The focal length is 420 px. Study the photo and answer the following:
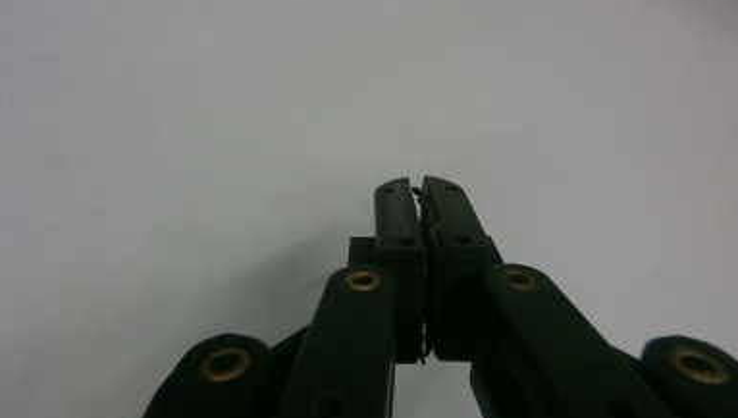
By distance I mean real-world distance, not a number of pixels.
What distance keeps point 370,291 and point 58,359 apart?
11.7 centimetres

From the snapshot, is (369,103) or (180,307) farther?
(369,103)

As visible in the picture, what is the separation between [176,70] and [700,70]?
267 millimetres

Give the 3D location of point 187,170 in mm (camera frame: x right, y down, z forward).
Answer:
(-72, -15, 166)

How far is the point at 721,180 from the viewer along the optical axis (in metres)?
0.181

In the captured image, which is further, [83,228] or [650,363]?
[83,228]

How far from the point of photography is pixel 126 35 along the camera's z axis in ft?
0.661

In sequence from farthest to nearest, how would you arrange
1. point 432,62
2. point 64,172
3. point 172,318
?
point 432,62, point 64,172, point 172,318

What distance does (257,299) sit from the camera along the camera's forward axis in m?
0.143

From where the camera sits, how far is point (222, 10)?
0.706 feet

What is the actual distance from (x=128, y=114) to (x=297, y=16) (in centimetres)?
9.7

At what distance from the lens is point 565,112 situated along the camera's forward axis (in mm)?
195

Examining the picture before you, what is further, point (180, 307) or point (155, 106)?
point (155, 106)

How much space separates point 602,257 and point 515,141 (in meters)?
0.060

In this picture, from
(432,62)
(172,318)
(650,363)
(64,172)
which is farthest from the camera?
(432,62)

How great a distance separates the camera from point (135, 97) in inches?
7.21

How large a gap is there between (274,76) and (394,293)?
0.154 meters

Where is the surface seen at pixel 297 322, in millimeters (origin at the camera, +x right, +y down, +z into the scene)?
(-23, 38, 139)

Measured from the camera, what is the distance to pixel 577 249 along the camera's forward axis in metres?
0.159

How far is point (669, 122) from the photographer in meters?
0.196

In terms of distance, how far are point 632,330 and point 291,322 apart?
0.118 meters

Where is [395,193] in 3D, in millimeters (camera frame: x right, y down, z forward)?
(7, -4, 102)

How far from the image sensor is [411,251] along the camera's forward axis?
79mm
